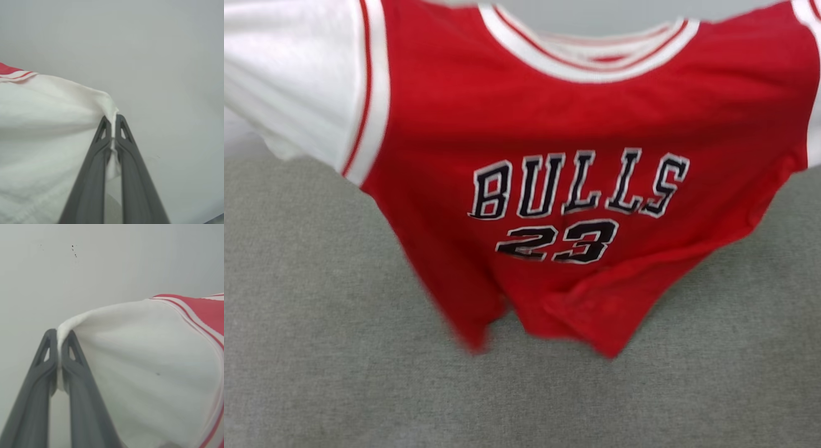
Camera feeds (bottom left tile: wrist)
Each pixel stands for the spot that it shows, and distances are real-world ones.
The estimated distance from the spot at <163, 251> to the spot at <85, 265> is 10.1 inches.
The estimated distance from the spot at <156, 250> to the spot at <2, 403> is 26.0 inches.
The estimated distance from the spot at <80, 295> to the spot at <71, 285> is 1.7 inches.
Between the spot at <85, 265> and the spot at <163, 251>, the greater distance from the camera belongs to the spot at <163, 251>.
